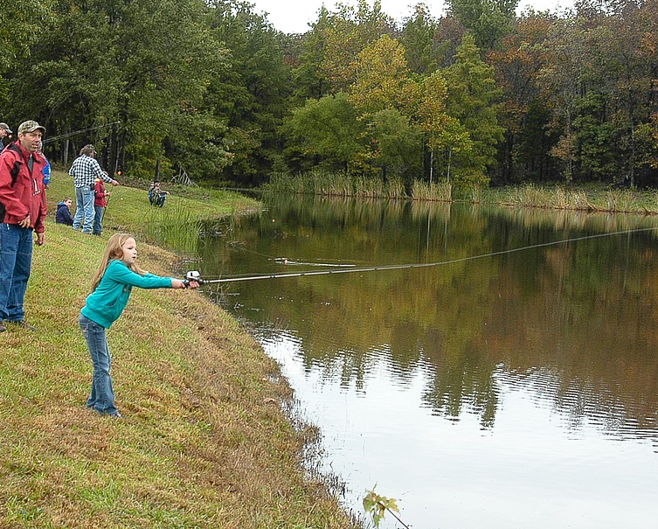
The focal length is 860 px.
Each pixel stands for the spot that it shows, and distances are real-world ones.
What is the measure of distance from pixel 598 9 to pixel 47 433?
2613 inches

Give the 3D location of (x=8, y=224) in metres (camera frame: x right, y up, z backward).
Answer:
(-2.78, 0.35, -7.41)

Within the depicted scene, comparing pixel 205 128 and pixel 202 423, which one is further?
pixel 205 128

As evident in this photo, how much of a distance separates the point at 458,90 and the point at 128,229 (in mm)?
41640

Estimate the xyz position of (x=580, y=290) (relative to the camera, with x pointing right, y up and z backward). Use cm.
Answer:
(557, -58, -1896)

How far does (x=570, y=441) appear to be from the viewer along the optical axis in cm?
866

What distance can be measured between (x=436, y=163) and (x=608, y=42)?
13828mm

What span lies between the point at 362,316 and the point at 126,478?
29.8 ft

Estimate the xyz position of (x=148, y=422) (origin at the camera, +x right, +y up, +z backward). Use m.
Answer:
(-1.38, -1.21, -6.52)

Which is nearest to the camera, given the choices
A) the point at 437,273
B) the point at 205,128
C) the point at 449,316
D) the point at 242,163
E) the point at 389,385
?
the point at 389,385

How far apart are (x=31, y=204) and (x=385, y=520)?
409 centimetres

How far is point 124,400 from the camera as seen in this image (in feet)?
22.2

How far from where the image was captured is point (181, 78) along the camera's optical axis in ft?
123

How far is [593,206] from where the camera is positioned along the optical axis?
4931 cm

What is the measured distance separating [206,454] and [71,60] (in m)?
31.9

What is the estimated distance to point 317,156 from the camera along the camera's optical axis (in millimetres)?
66559

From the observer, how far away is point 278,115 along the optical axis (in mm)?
68764

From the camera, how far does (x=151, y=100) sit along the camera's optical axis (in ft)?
121

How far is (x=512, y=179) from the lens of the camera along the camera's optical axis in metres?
69.4

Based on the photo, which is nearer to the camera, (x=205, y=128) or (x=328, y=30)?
(x=205, y=128)

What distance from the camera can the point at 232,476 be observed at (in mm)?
6085

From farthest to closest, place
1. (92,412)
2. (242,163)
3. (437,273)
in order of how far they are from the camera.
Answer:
1. (242,163)
2. (437,273)
3. (92,412)
